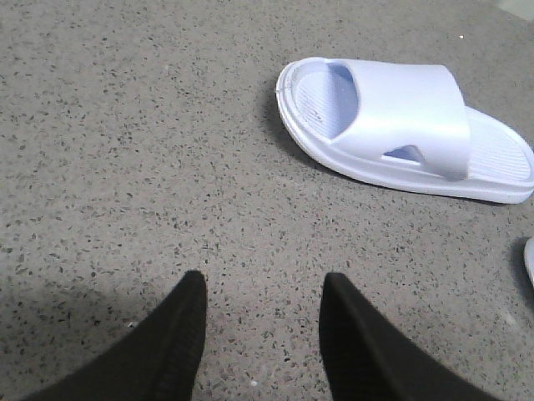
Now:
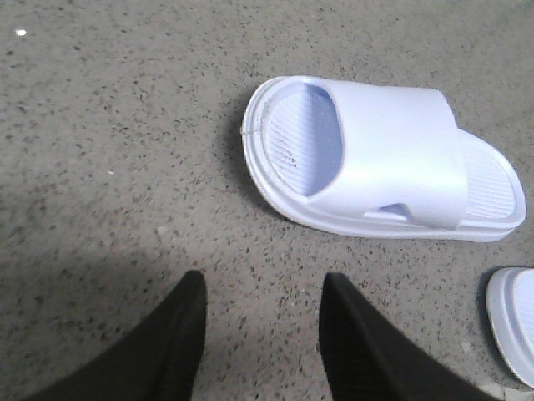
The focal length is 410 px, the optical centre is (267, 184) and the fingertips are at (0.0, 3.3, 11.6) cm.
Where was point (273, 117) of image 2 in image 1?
[301, 84]
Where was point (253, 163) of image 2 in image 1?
[285, 111]
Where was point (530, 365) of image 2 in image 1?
out of view
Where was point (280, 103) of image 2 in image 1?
[307, 76]
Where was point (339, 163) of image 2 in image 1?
[356, 112]
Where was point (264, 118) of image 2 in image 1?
[293, 80]
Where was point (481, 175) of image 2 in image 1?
[495, 147]
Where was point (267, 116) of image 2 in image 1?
[296, 81]
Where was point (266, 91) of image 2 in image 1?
[294, 64]
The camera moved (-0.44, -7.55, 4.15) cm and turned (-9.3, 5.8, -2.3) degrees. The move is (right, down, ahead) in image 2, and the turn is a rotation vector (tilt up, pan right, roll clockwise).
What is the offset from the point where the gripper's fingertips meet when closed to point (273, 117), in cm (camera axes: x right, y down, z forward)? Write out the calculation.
Match in image 1: (301, 84)
Lens distortion: small
Corrected for the turn = (301, 84) rotated by (9.3, -5.8, 2.3) degrees = (266, 11)
Shift in y = 11 - 117 = -106 px
Pixels from centre = 11 - 184 = -173 px
Depth = (focal length × move down - pixels from centre × move ahead) / shift = (410 × (-7.55) - (-173) × 4.15) / (-106) = (-3095.5 - (-717.95)) / (-106) = -2377.55 / (-106) = 22.4 cm
Right of the camera = (x - centre x) × depth / focal length = (273 - 267) × 22.4 / 410 = 0.3 cm
Down from the camera = (y - centre y) × depth / focal length = (117 - 184) × 22.4 / 410 = -3.7 cm
From the fingertips = (right, down, depth) - fingertips = (0.3, -3.7, 22.4) - (0.0, 3.3, 11.6) = (0.3, -7.0, 10.8) cm
Between the fingers? no
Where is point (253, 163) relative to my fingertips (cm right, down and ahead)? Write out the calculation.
Match in image 1: (285, 111)
Lens distortion: small
Corrected for the turn = (285, 111) rotated by (9.3, -5.8, 2.3) degrees = (248, 40)
Shift in y = 40 - 163 = -123 px
Pixels from centre = 40 - 184 = -144 px
Depth = (focal length × move down - pixels from centre × move ahead) / shift = (410 × (-7.55) - (-144) × 4.15) / (-123) = (-3095.5 - (-597.6)) / (-123) = -2497.9 / (-123) = 20.3 cm
Right of the camera = (x - centre x) × depth / focal length = (253 - 267) × 20.3 / 410 = -0.7 cm
Down from the camera = (y - centre y) × depth / focal length = (163 - 184) × 20.3 / 410 = -1.0 cm
From the fingertips = (right, down, depth) - fingertips = (-0.7, -1.0, 20.3) - (0.0, 3.3, 11.6) = (-0.7, -4.3, 8.7) cm
Between the fingers? no
